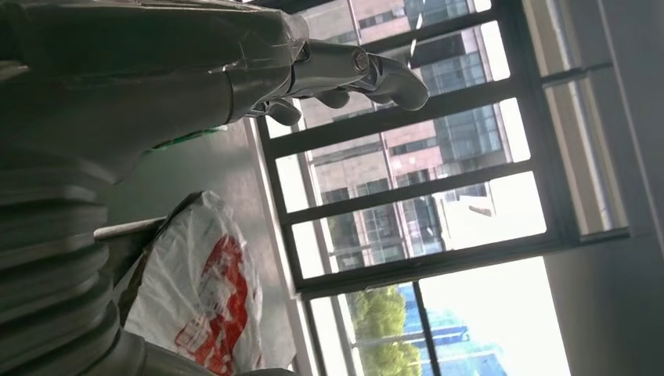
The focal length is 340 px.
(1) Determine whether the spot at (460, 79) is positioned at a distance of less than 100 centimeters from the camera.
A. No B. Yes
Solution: A
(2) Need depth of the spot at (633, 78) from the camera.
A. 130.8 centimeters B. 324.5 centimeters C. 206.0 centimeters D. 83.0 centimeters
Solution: C
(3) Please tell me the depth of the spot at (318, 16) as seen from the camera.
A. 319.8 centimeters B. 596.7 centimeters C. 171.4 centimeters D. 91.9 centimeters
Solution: A
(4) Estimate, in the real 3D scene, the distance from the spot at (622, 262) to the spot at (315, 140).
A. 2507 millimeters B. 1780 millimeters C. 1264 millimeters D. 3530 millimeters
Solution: A
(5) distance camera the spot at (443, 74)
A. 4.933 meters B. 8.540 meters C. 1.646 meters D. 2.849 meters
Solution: D
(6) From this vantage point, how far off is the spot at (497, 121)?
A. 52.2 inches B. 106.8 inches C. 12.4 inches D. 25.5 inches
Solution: B
